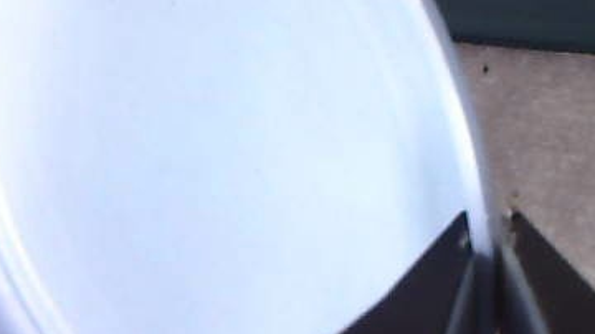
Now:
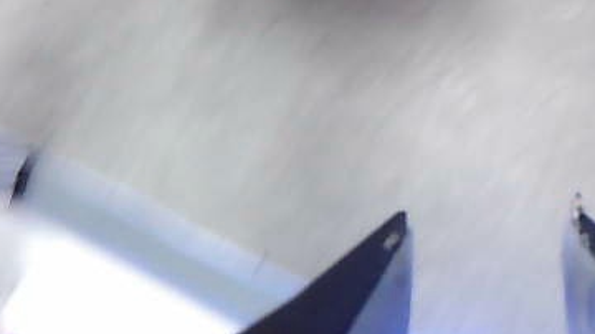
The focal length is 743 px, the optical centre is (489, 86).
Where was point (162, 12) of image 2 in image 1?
out of view
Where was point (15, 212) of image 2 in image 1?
out of view
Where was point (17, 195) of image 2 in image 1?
out of view
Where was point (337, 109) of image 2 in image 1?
hidden
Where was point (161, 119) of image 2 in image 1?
out of view
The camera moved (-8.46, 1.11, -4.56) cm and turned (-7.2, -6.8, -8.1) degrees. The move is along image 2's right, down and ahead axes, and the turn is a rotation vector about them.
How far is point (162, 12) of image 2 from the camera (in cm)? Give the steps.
Match in image 1: out of view, so can't triangulate
Estimated depth ≈ 54.7 cm
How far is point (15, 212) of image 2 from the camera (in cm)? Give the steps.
Match in image 1: out of view, so can't triangulate
Estimated depth ≈ 55.8 cm
